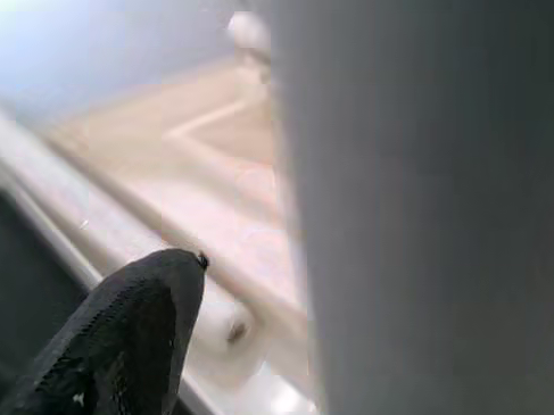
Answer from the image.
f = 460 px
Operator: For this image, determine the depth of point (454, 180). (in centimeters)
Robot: ~3.9 centimeters
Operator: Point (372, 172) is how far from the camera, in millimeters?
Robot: ~46 millimeters
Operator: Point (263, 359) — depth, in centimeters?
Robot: ~17.8 centimeters
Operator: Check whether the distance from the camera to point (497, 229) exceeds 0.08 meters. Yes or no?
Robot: no
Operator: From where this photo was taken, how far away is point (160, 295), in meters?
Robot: ~0.078 meters
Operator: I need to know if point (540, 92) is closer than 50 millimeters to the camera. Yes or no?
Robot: yes
